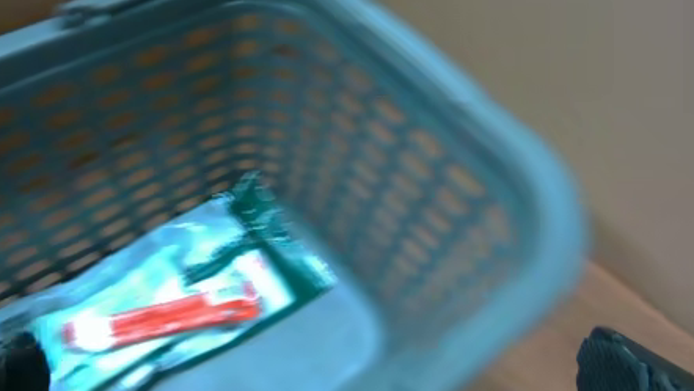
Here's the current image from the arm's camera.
Which has the larger depth value, pixel (525, 93) or pixel (398, 263)? Reply in plain English.
Answer:
In terms of distance to the camera, between pixel (525, 93) and pixel (398, 263) the larger belongs to pixel (525, 93).
Which has the larger depth value, pixel (68, 84) or pixel (682, 24)? Reply in plain English.
Answer:
In terms of distance to the camera, between pixel (68, 84) and pixel (682, 24) the larger belongs to pixel (682, 24).
How far from the camera would you say pixel (418, 99) is in inches? Reply in plain English.
Answer:
The depth of pixel (418, 99) is 12.4 in.
Find the distance between pixel (476, 295) and the camera. In inches, please. Reply in plain English.
Answer:
Pixel (476, 295) sits 12.5 in from the camera.
Is pixel (126, 91) less than 7 in away from where the picture was taken?
Answer:
No
